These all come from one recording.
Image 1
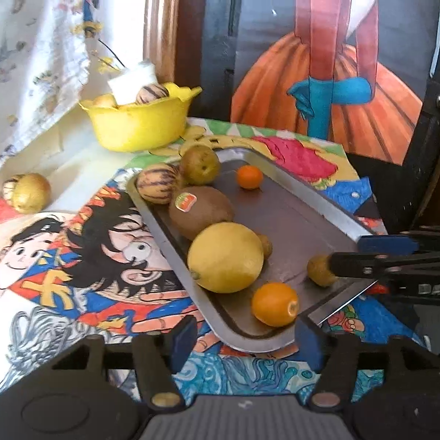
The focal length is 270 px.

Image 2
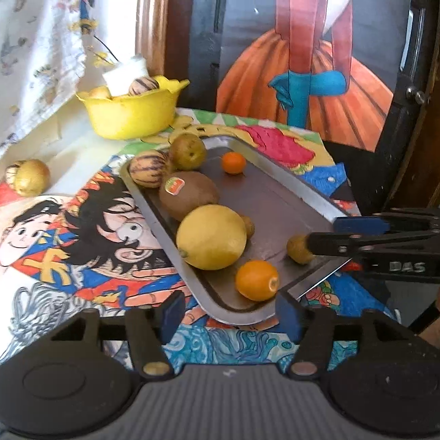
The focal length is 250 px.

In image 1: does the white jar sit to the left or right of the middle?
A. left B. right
A
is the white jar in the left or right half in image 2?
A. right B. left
B
